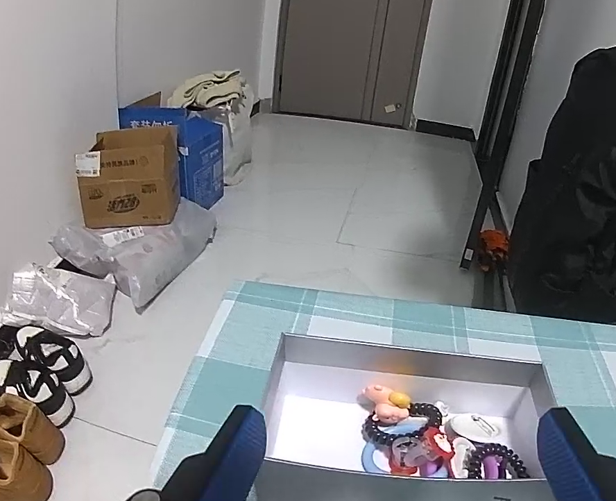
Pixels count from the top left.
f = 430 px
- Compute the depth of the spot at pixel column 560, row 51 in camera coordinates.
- 0.971 meters.
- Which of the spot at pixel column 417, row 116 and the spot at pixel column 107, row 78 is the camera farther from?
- The spot at pixel column 417, row 116.
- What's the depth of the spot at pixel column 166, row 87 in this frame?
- 1.491 meters.
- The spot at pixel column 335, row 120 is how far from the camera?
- 2.486 meters.
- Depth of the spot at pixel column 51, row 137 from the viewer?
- 0.952 meters.
